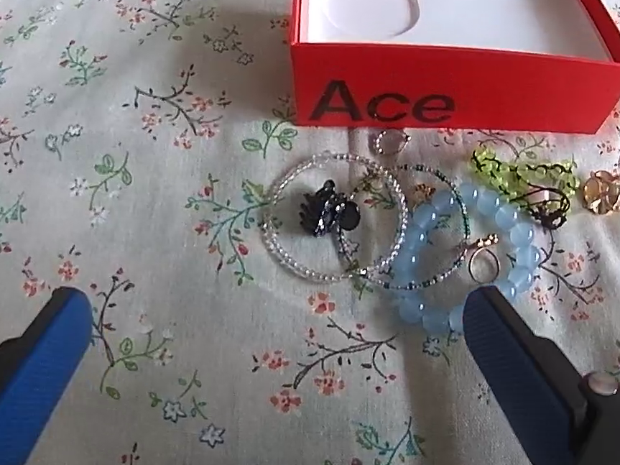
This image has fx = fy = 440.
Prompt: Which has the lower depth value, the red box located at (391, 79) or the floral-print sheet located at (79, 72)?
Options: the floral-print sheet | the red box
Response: the red box

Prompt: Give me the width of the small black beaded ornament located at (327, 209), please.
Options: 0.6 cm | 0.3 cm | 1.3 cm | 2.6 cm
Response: 2.6 cm

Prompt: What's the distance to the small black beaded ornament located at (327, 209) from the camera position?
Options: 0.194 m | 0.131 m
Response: 0.194 m

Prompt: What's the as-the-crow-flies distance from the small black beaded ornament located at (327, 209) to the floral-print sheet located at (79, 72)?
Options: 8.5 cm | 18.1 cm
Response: 18.1 cm

